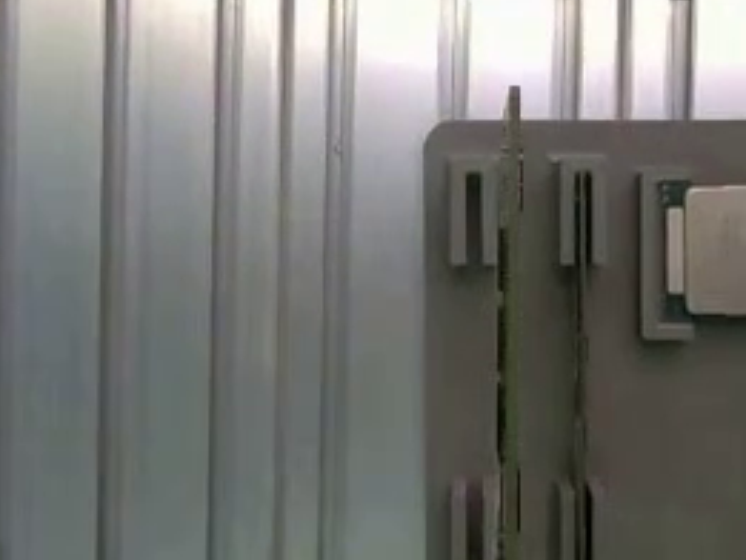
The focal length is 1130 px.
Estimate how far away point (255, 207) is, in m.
0.397
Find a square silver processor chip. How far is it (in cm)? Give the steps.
Position in the image: (744, 224)
Opposite edges: (741, 187), (741, 315)
Size in the image = 315 - 187 = 128 px
Physical size ~ 4.3 cm
Depth = focal length * physical size / size in the image = 1130 * 4.3 / 128 = 38.0 cm
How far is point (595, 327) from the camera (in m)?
0.390
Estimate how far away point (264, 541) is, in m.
0.398
